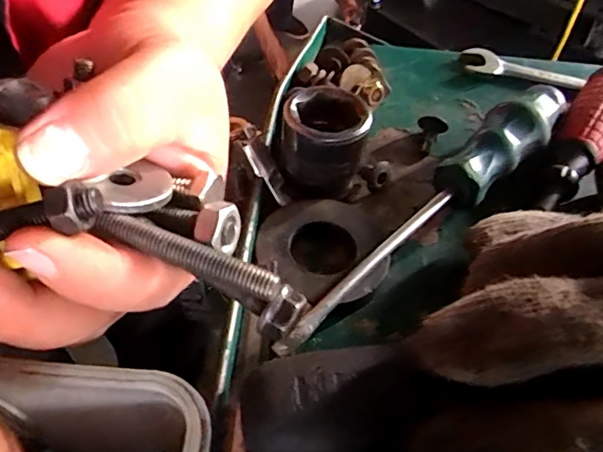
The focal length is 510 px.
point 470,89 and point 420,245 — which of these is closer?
point 420,245

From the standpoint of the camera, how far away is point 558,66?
291mm

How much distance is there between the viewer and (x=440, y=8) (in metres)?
1.600

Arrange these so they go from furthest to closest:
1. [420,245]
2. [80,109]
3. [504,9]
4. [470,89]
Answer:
1. [504,9]
2. [470,89]
3. [420,245]
4. [80,109]

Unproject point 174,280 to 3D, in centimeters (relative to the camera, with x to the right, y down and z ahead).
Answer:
(-3.6, 1.6, 14.6)

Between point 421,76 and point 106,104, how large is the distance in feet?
0.666

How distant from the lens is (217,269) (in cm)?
13.4

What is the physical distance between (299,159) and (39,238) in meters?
0.111

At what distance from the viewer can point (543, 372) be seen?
4.90 inches

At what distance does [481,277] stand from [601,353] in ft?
0.159

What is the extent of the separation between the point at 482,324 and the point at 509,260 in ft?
0.124

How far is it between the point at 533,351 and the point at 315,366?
0.183ft

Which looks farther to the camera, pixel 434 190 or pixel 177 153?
pixel 434 190

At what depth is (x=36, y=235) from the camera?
0.119m

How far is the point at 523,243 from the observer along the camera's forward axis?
6.31 inches

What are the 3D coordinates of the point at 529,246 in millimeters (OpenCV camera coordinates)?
(70, 6, 159)

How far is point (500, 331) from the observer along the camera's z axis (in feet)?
0.429

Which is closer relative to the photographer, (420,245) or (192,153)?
(192,153)

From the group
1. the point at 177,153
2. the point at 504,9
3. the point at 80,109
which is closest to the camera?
the point at 80,109

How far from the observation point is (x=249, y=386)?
14.1 centimetres

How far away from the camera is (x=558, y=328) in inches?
4.89

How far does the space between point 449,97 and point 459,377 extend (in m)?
0.187

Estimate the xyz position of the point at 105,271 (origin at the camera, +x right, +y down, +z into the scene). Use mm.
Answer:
(-49, 12, 129)
